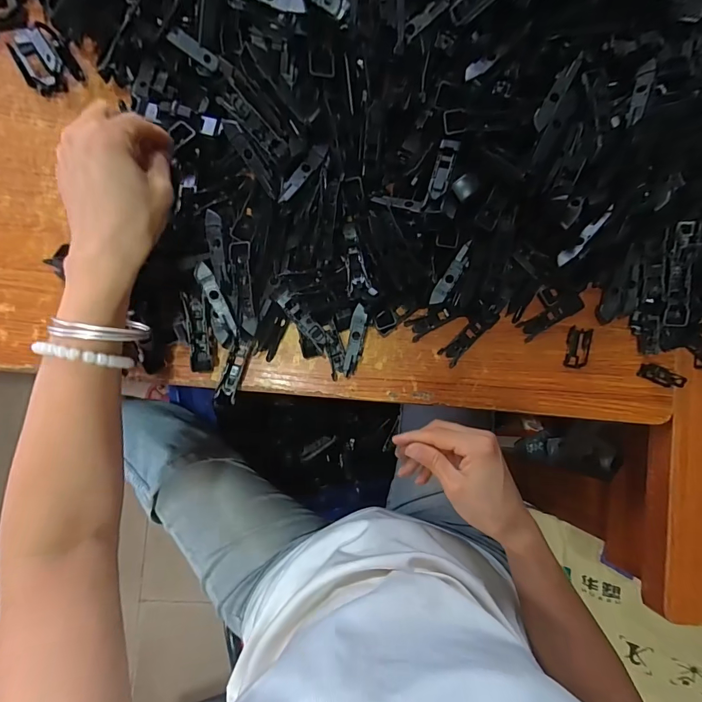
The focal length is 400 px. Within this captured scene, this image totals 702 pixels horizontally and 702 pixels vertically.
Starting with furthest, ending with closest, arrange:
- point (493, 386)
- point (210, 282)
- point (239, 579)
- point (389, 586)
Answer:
1. point (239, 579)
2. point (493, 386)
3. point (210, 282)
4. point (389, 586)

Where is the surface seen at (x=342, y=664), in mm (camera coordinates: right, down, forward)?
(-4, 170, 203)

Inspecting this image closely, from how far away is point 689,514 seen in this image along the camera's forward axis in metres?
0.380

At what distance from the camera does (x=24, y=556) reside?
238mm

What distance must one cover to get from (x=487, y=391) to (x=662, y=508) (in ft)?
0.738

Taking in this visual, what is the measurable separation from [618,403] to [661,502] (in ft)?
0.393

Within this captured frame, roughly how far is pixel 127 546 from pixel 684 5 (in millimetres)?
1176

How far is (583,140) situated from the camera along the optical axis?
1.134 ft

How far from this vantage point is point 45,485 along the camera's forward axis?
25.7 centimetres

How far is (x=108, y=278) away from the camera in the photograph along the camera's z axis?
11.02 inches

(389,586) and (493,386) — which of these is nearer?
(389,586)

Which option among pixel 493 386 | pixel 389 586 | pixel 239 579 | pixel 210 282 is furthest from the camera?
pixel 239 579

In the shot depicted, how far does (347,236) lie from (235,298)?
116 mm

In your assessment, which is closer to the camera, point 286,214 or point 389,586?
point 389,586

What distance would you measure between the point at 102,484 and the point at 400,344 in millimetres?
267

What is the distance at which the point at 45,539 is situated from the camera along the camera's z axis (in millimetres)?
246

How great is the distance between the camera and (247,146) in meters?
0.349

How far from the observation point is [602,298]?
0.396 metres

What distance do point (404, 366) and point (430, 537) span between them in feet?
0.551

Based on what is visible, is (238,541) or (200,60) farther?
(238,541)

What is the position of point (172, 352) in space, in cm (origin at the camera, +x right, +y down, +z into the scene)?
(-16.2, 0.4, 37.6)

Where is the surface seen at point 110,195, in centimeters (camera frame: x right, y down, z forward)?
(-15.1, -9.6, 27.3)

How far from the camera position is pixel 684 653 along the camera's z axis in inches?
22.70
